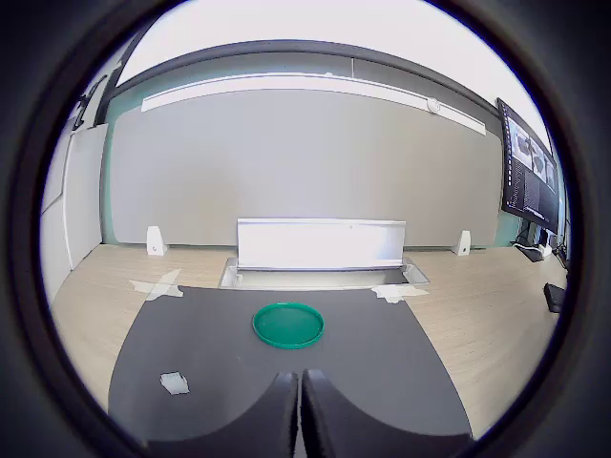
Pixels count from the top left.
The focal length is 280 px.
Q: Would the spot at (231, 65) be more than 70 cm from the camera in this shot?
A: nope
